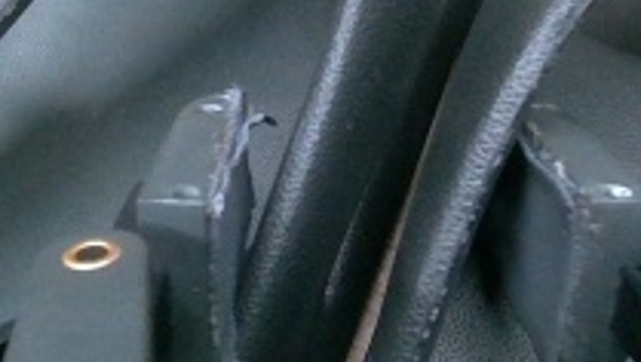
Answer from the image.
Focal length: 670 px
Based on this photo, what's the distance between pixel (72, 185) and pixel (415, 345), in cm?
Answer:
Approximately 7.8 cm
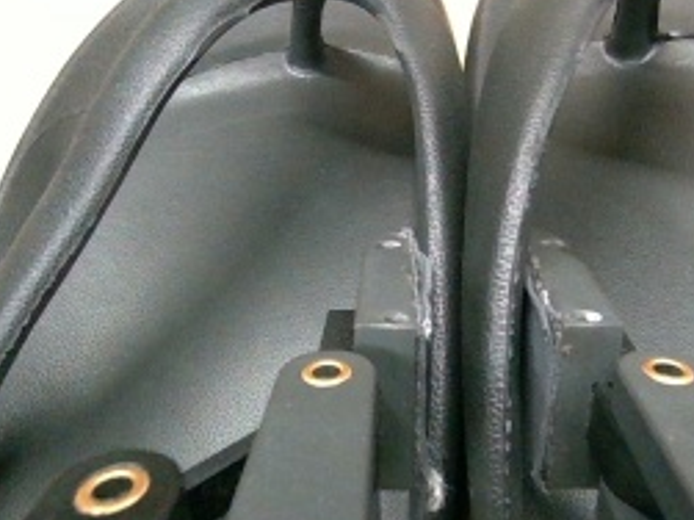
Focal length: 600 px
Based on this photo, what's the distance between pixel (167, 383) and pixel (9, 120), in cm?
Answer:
Approximately 15.4 cm
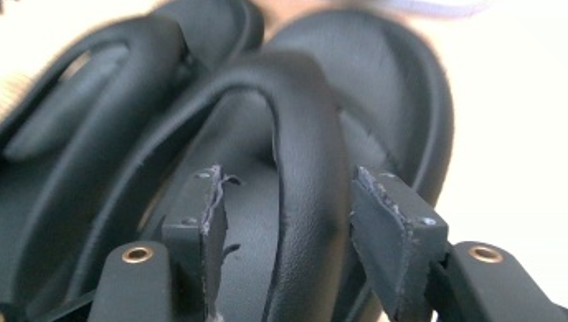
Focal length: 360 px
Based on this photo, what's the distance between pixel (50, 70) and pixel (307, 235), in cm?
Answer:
Approximately 17.4 cm
